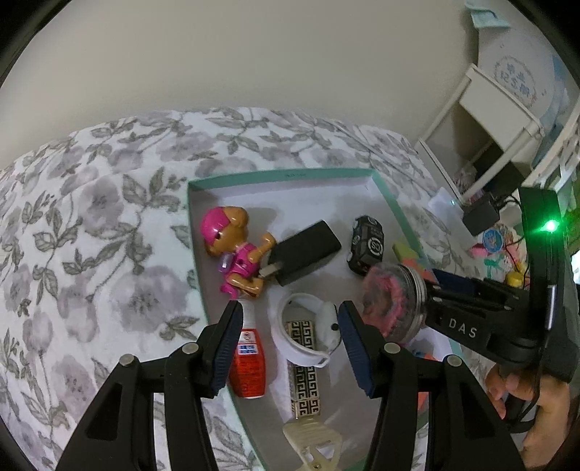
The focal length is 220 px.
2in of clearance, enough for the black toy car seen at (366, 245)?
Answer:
yep
